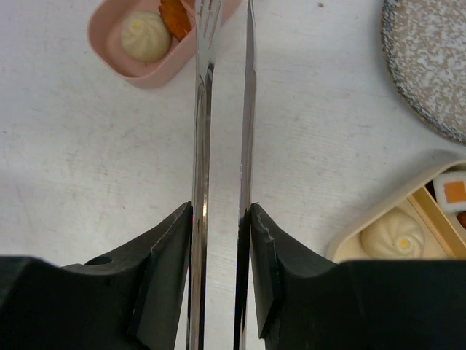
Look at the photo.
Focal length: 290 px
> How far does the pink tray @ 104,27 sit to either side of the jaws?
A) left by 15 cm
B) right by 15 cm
A) left by 15 cm
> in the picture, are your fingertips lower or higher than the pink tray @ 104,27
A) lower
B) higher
A) lower
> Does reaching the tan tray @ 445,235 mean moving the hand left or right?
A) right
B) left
A) right
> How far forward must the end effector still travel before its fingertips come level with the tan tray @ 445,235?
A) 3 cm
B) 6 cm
B) 6 cm
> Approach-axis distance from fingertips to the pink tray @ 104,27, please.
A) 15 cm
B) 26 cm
B) 26 cm
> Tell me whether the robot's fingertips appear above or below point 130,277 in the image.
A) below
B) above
B) above
